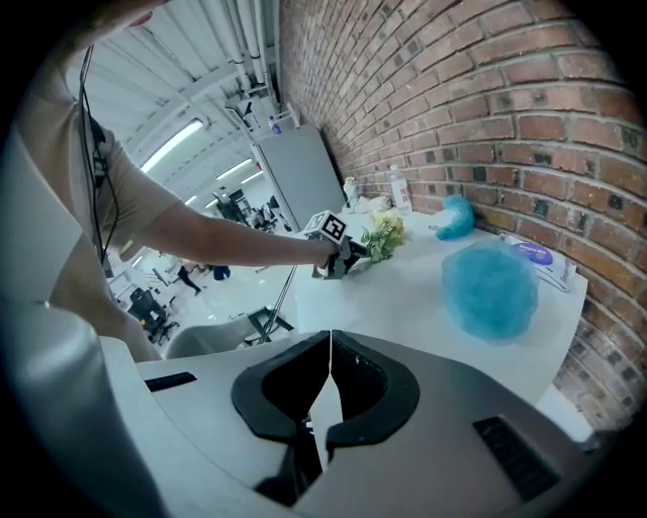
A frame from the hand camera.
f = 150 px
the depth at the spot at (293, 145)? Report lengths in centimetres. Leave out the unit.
103.3

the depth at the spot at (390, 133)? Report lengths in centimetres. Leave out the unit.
51.2

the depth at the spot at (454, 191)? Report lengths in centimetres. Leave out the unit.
39.8

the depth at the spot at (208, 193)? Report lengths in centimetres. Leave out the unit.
319.1

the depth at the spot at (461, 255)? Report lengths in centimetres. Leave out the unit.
25.5

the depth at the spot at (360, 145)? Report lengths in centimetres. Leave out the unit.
76.3

